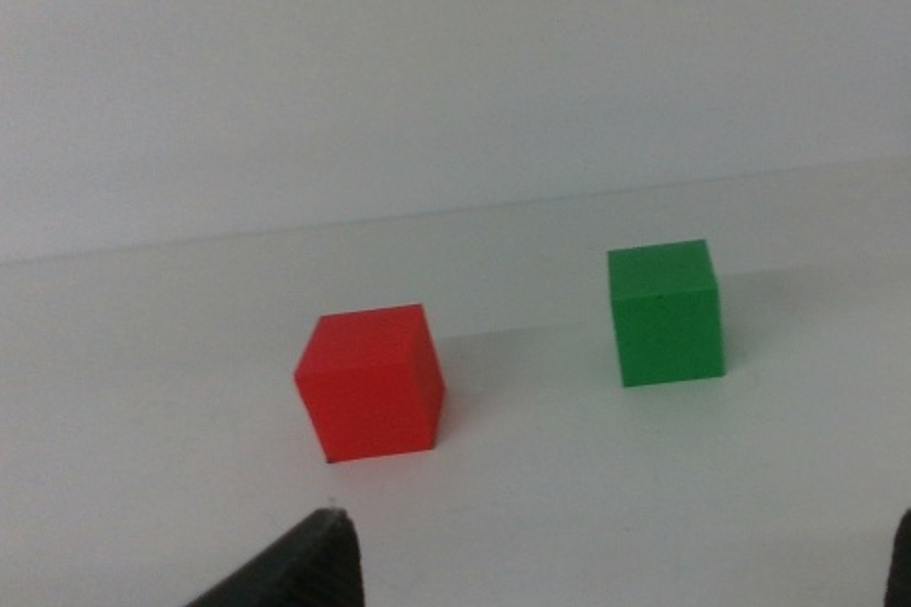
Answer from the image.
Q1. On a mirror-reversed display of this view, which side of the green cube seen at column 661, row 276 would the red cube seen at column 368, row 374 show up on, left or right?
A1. right

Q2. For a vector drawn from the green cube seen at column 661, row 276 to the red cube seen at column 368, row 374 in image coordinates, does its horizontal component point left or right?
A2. left

